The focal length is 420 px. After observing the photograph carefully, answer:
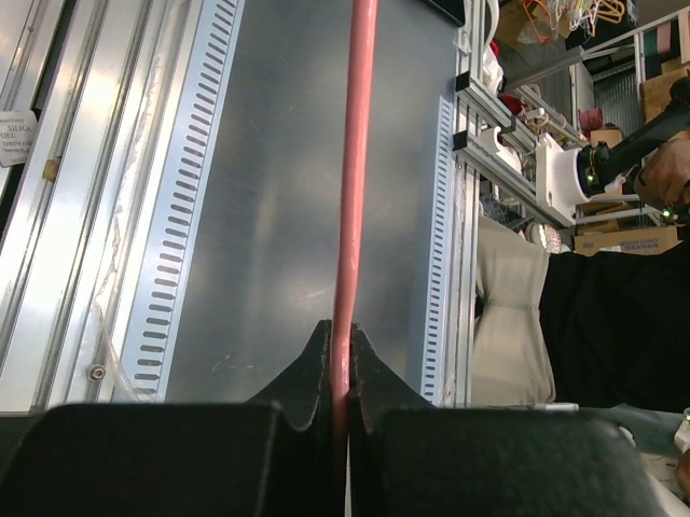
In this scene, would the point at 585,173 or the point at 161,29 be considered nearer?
the point at 161,29

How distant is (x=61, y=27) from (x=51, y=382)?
10.55 inches

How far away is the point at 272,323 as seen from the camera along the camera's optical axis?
41.5 centimetres

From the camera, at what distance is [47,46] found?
1.027ft

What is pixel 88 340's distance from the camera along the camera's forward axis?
0.31m

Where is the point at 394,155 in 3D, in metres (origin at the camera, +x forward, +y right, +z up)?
(0.568, 0.064, 0.145)

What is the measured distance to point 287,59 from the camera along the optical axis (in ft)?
1.51

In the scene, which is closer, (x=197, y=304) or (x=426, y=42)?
(x=197, y=304)

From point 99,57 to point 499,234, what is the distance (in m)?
0.86

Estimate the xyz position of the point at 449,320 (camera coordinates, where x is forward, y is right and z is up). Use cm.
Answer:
(62.0, 15.1, -8.6)

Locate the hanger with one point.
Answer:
(354, 162)

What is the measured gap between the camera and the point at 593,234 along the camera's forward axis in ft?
9.81

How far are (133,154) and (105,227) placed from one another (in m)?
0.07

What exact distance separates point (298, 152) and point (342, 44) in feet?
0.56

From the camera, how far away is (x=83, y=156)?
1.043 feet

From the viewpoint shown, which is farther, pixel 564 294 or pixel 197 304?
pixel 564 294

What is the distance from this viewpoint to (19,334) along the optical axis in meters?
0.28

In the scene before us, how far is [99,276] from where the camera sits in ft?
1.04
